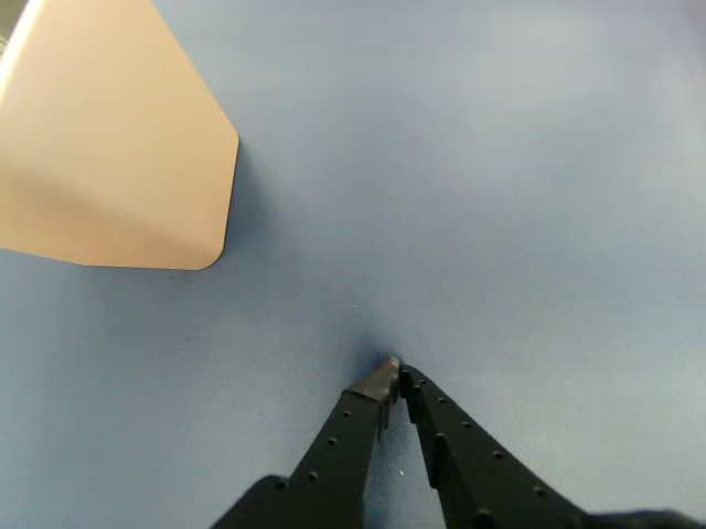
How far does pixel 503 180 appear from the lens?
147 millimetres

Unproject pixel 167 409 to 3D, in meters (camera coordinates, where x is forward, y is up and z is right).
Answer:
(0.137, -0.073, -0.090)

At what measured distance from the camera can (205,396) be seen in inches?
5.37

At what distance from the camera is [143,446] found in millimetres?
134

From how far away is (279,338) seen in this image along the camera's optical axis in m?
0.139

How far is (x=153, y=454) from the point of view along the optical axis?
13.3cm

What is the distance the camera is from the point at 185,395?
13.7 cm

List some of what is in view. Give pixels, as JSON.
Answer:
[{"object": "box", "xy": [110, 153]}]

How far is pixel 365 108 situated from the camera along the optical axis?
0.539 ft

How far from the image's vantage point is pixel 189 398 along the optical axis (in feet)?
0.449
